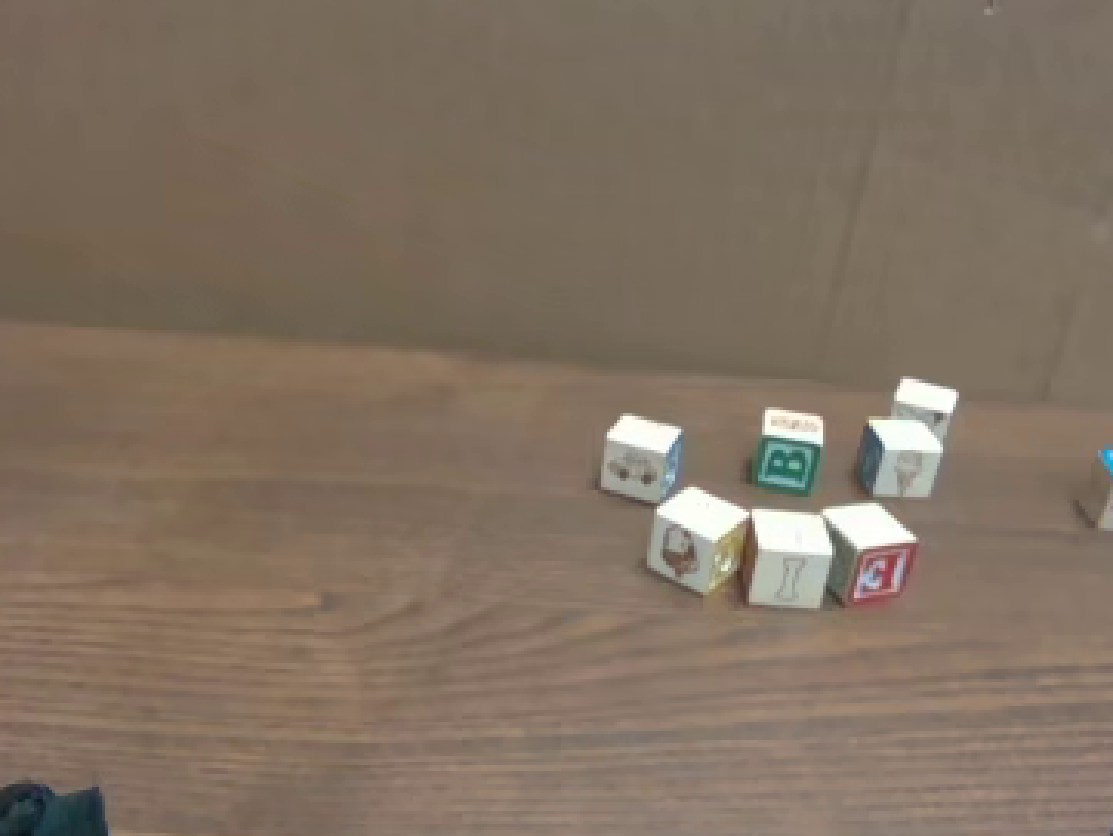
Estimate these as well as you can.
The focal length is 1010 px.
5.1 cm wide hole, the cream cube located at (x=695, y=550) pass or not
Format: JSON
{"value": true}
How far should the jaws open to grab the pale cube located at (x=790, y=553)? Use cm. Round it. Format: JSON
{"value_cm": 3}
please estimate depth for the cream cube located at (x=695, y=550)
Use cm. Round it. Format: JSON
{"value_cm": 41}
